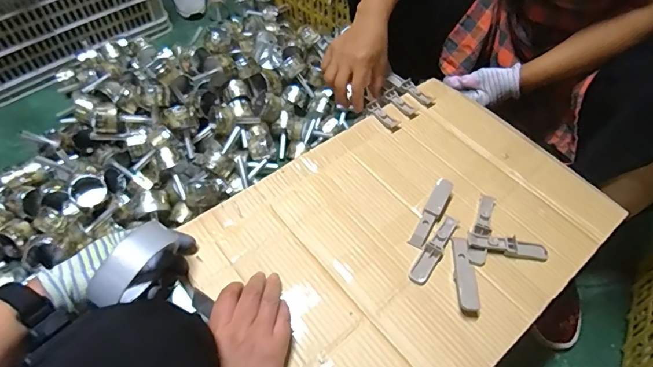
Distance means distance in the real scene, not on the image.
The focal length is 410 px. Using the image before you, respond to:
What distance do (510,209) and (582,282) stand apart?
16.30 inches

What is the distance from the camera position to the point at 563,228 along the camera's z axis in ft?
1.753

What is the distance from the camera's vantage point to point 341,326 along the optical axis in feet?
1.456

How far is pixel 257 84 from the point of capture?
955mm

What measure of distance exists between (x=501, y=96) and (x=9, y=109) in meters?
1.140

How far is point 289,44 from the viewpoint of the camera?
0.987m

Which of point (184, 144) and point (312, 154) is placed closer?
point (312, 154)

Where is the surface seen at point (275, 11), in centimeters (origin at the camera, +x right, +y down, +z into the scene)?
(-15.4, -51.6, 122.4)

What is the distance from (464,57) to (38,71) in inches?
40.91

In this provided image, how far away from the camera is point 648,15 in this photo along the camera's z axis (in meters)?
0.590

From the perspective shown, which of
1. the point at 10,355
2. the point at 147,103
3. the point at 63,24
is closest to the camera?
the point at 10,355

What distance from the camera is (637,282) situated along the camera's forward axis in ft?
2.537

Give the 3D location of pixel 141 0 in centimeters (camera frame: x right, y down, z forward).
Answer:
(-50.2, -49.7, 110.6)

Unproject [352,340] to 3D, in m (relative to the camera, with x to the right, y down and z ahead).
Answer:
(0.028, 0.167, 0.436)

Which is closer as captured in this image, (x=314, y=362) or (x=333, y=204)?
(x=314, y=362)

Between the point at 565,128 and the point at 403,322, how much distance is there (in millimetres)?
531

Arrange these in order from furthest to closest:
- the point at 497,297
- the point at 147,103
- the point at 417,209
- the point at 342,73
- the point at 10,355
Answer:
the point at 147,103
the point at 342,73
the point at 417,209
the point at 497,297
the point at 10,355

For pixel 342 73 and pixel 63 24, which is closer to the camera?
pixel 342 73

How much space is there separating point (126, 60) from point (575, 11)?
38.19 inches

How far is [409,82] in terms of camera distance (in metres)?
0.669

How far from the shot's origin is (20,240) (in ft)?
2.468

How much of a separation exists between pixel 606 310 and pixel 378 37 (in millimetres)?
682

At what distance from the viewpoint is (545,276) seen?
0.485m
